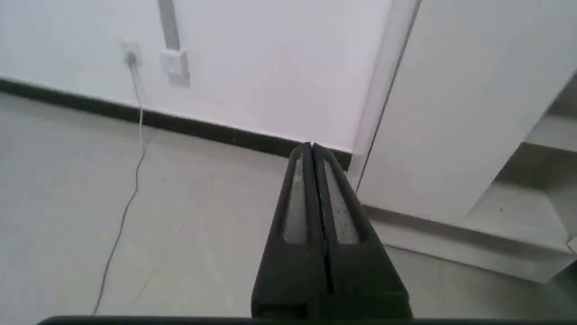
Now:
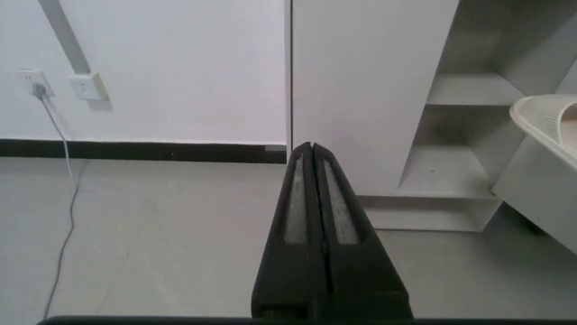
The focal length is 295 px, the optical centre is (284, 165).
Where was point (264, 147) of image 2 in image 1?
[325, 150]
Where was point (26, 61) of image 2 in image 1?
[126, 31]
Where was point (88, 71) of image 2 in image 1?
[178, 48]
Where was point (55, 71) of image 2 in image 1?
[149, 44]
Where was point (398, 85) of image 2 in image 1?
[498, 117]
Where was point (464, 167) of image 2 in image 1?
[538, 212]
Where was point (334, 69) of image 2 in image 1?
[436, 90]
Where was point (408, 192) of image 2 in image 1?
[473, 226]
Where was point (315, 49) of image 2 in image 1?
[423, 67]
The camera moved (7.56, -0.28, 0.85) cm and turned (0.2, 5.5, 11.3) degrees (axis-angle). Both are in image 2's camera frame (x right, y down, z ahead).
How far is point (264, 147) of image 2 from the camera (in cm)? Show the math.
In image 1: (325, 150)
Lens distortion: small
Corrected for the turn = (325, 150) rotated by (-0.2, -5.5, -11.3) degrees = (293, 146)
Disparity in x = 293 - 264 = 29 px
Pixels from centre = 293 - 284 = 9 px
Depth = (focal length * move right - pixels from centre * move ahead) / disparity = (295 * 7.56 - 9 * 0.85) / 29 = (2230.2 - 7.65) / 29 = 2222.55 / 29 = 76.6 cm
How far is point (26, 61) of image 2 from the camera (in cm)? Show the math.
In image 1: (126, 31)
Lens distortion: small
Corrected for the turn = (126, 31) rotated by (-0.2, -5.5, -11.3) degrees = (63, 62)
Disparity in x = 63 - 26 = 37 px
Pixels from centre = 63 - 284 = -221 px
Depth = (focal length * move right - pixels from centre * move ahead) / disparity = (295 * 7.56 - (-221) * 0.85) / 37 = (2230.2 - (-187.85)) / 37 = 2418.05 / 37 = 65.4 cm
